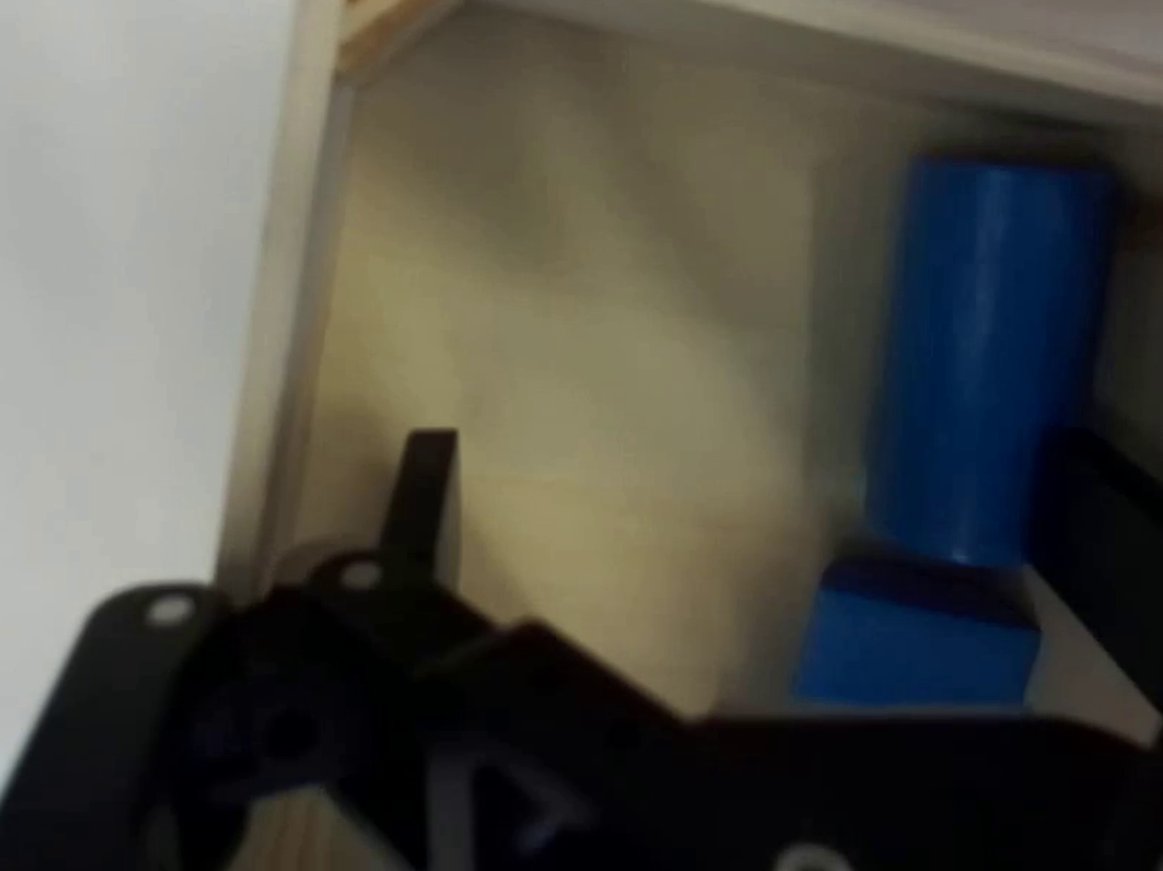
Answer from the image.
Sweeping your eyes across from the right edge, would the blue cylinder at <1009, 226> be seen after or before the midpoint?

before

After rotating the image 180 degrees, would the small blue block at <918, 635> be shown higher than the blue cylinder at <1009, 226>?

yes

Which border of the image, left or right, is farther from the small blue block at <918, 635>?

left

